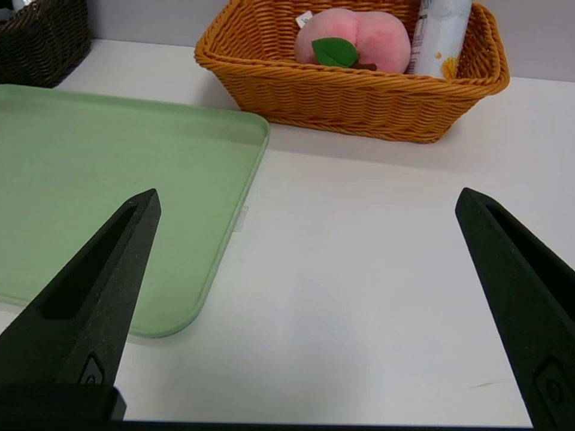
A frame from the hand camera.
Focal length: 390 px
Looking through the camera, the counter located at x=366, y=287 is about 30 centimeters away.
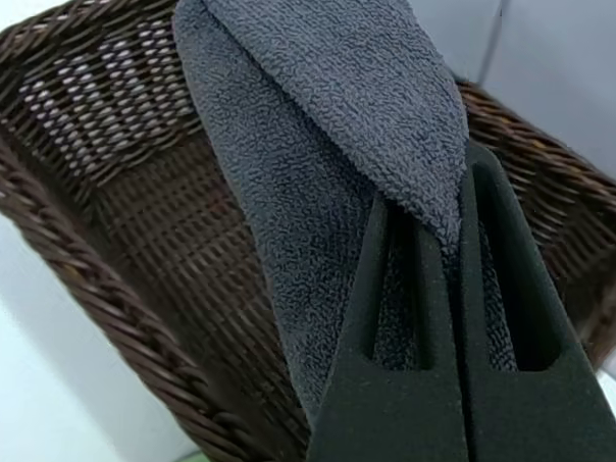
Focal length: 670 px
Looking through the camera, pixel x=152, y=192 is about 42 centimeters away.
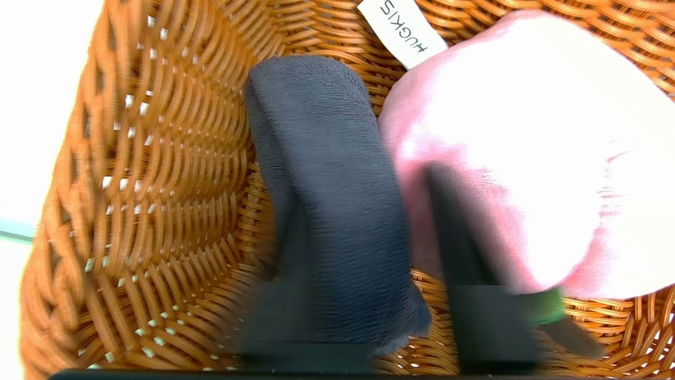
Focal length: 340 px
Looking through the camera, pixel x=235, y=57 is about 15 centimeters away.
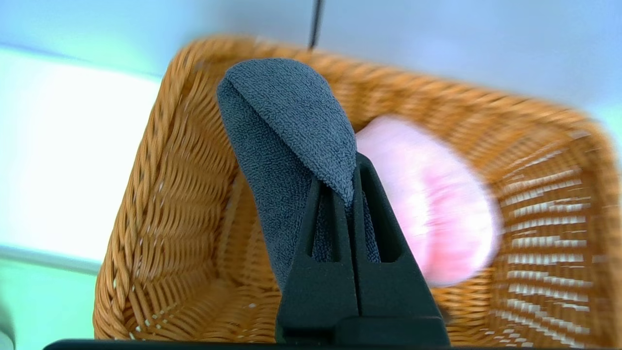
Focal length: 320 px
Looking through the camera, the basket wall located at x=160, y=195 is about 19 centimeters away.
